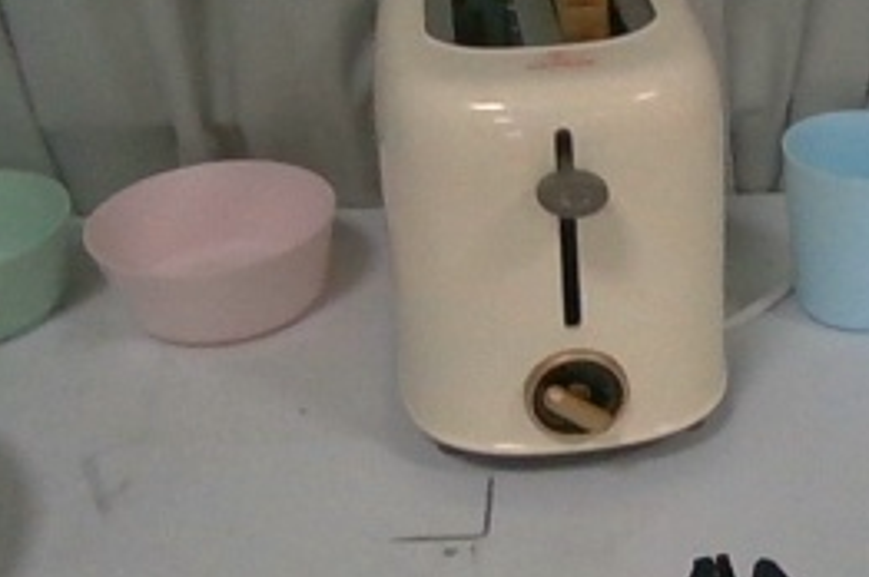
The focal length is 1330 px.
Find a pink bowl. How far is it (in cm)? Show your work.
Location: (180, 240)
Opposite edges: (91, 252), (326, 252)
Apparent size = 326 - 91 = 235 px
Actual size ~ 11.4 cm
Depth = focal length * actual size / apparent size = 1330 * 11.4 / 235 = 64.5 cm
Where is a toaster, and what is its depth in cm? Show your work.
Location: (555, 170)
Opposite edges: (383, 192), (724, 192)
Apparent size = 724 - 383 = 341 px
Actual size ~ 12.6 cm
Depth = focal length * actual size / apparent size = 1330 * 12.6 / 341 = 49.1 cm
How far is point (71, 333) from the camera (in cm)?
63.0
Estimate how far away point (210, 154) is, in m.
0.699
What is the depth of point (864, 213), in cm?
57.8
